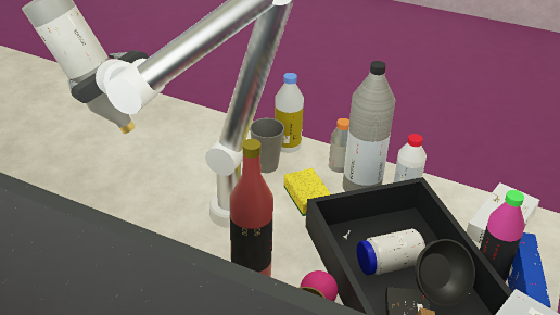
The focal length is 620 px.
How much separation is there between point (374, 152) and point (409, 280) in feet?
0.884

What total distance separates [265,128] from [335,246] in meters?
0.386

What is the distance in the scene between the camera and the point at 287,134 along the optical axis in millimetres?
1460

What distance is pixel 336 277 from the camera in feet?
3.762

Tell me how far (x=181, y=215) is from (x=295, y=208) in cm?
24.0

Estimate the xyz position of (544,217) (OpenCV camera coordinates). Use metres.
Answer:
(0.567, 0.129, 1.335)

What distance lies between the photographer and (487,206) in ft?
4.261

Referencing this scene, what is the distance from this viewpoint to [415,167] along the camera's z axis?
1.321m

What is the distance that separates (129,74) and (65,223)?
0.342 metres

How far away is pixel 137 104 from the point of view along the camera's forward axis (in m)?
0.961

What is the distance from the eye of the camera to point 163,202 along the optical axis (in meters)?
1.342

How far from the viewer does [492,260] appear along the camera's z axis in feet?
3.748

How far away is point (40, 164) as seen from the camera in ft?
4.702

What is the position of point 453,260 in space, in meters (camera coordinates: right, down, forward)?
(0.318, 0.188, 1.149)

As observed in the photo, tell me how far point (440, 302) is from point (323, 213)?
0.289 m

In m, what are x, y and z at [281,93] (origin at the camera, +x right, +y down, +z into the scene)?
(0.004, -0.144, 1.416)

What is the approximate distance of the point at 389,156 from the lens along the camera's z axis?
288.2cm
